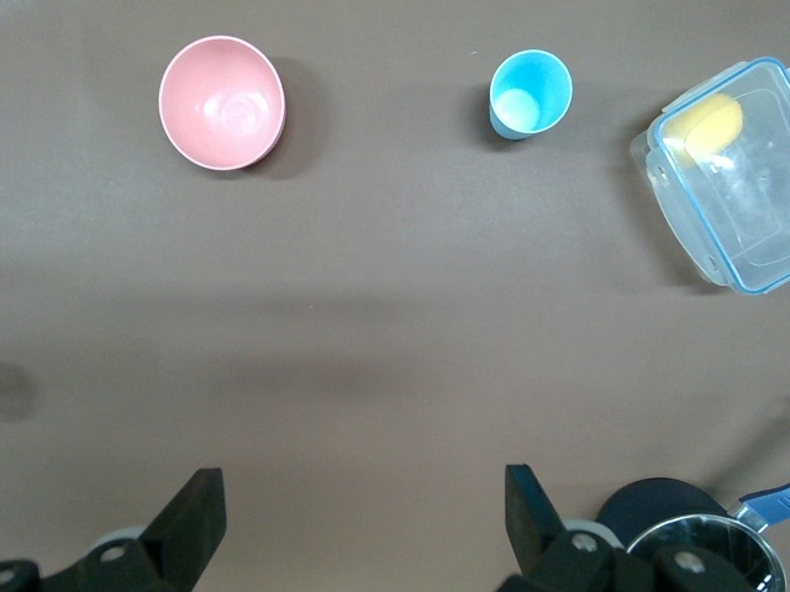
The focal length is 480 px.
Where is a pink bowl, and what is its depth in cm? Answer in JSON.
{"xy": [220, 91], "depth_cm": 52.8}
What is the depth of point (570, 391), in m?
0.56
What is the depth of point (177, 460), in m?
0.61
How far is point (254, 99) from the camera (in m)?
0.53
